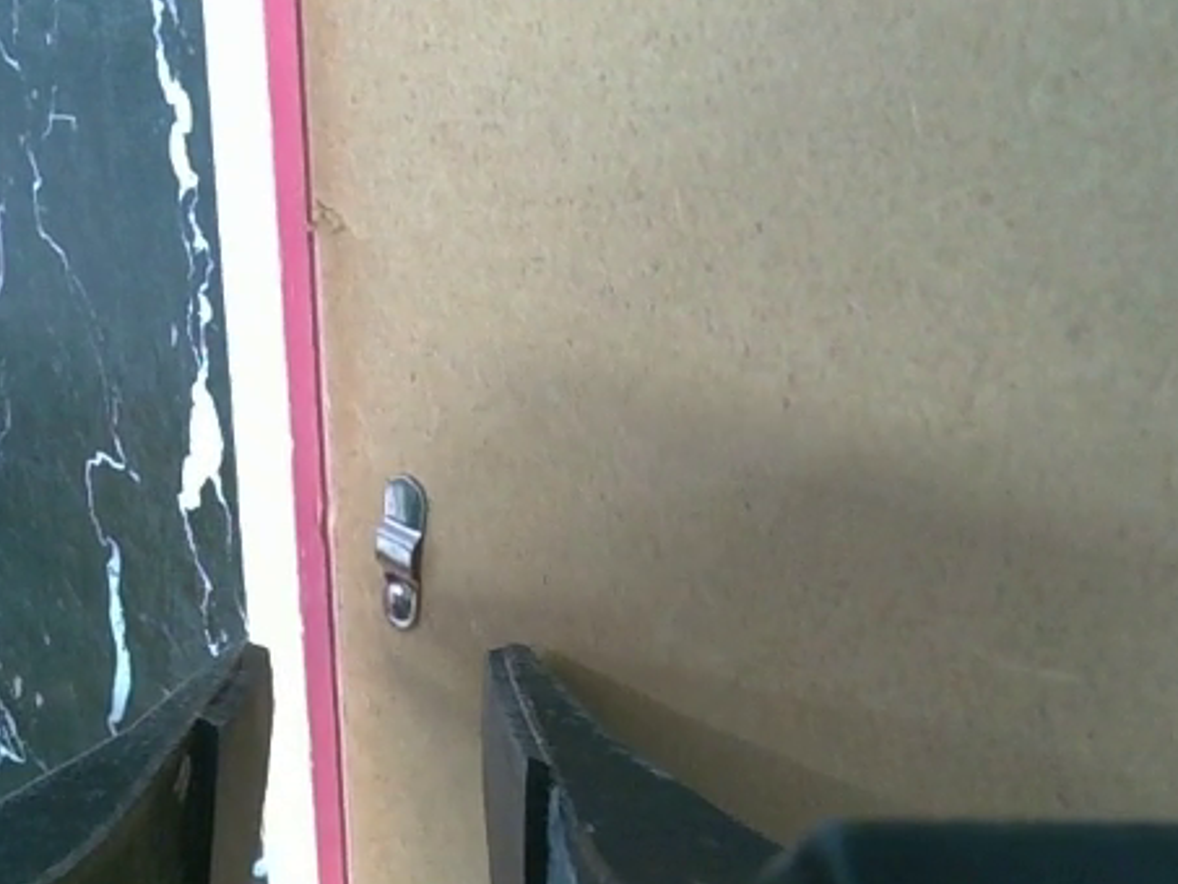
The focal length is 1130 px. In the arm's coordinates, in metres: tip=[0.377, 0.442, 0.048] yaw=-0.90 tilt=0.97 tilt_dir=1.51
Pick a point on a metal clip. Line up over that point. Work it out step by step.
Metal clip: pixel (399, 534)
Going straight down, the gripper lands at: (472, 629)
Offset right in the image ≈ -0.013 m
Offset up in the image ≈ 0.012 m
Image right, in the arm's axes = (cos(yaw), sin(yaw)) = (cos(-0.90), sin(-0.90)) = (0.622, -0.783)
Image up, in the arm's axes = (-sin(yaw), cos(yaw)) = (0.783, 0.622)
Move = offset right × image right + offset up × image up = -0.013 × (0.622, -0.783) + 0.012 × (0.783, 0.622) = (0.001, 0.018) m
Target = tip + move = (0.377, 0.442) + (0.001, 0.018) = (0.378, 0.460) m
Length of the move = √(0.001² + 0.018²) = 0.018 m
Lined up already (within 0.02 m)? 0.018 < 0.02, so yes
